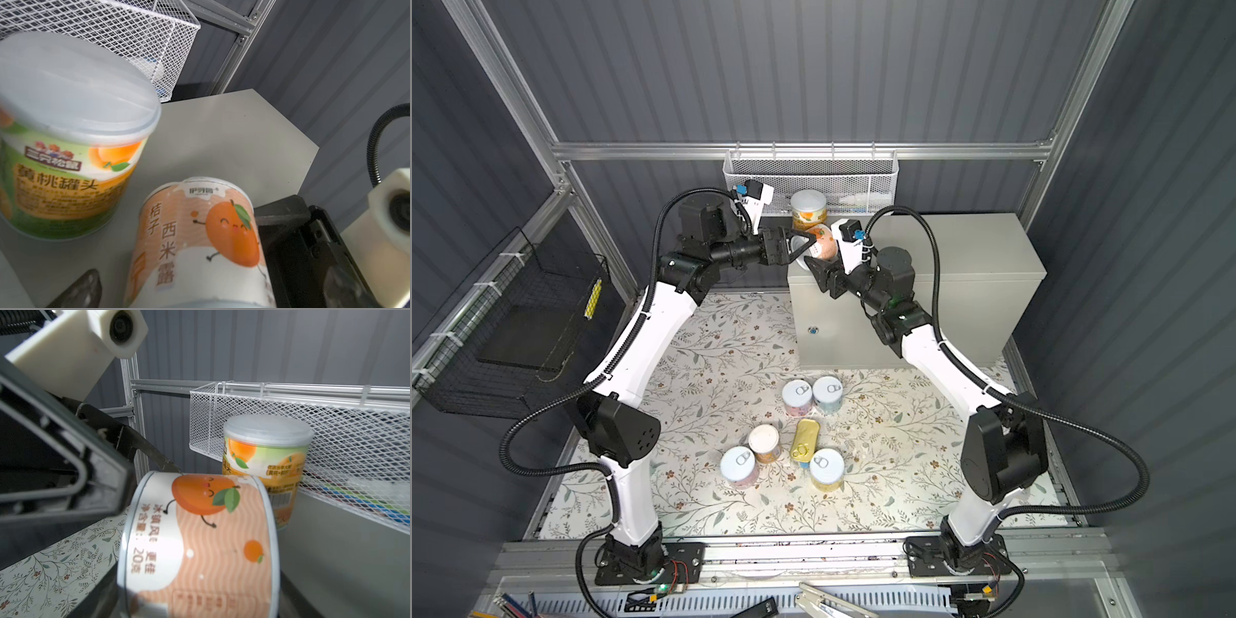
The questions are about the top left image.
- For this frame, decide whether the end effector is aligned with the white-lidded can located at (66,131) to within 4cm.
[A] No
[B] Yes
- A
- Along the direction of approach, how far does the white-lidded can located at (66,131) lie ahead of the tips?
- 2.3cm
